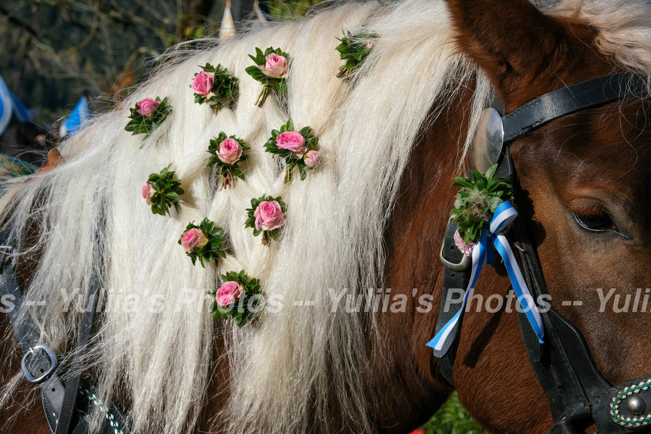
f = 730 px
depth of the flower decoration on bridle @ (x=484, y=235)
Tell me briefly.

Roughly 872 mm from the viewpoint.

Tell me the distance between the camera and the ribbon bow @ (x=486, y=258). Answer in a sentence.

I'd say 880 mm.

Give me the depth of the metal buckle @ (x=452, y=264). Answer in a sentence.

It's about 892 mm away.

Estimate how far the metal buckle @ (x=452, y=264) lies from the flower decoration on bridle @ (x=484, y=235) in the physical scene. Tell me briefly.

Around 55 mm.

